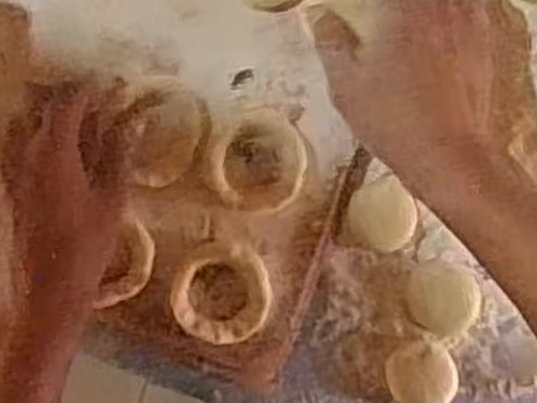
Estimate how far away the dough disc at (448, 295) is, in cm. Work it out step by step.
Endpoints: (441, 260), (441, 340)
Real span: about 5.4 cm
Span in the image = 340 - 260 = 80 px
Focal length: about 880 px
Distance from the camera = focal length * real span / span in the image = 880 * 5.4 / 80 = 59.4 cm
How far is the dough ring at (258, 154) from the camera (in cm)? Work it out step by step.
Endpoints: (207, 160), (309, 160)
Real span: about 6.8 cm
Span in the image = 309 - 207 = 102 px
Distance from the camera = focal length * real span / span in the image = 880 * 6.8 / 102 = 58.7 cm
